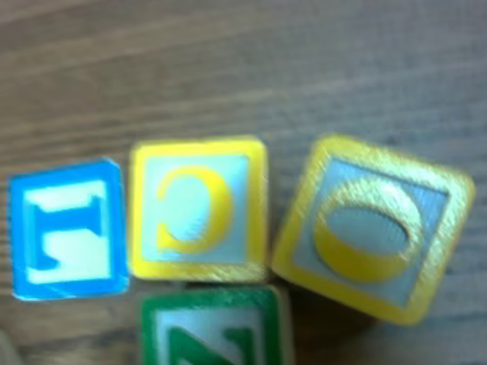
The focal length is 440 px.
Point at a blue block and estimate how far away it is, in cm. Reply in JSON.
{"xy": [68, 251], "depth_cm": 10.2}
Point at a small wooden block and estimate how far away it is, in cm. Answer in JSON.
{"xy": [380, 206], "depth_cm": 8.4}
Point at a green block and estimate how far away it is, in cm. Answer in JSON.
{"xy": [216, 334], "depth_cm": 9.1}
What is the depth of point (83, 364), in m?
0.132
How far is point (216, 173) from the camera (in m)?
0.093
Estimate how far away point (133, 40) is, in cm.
13.5
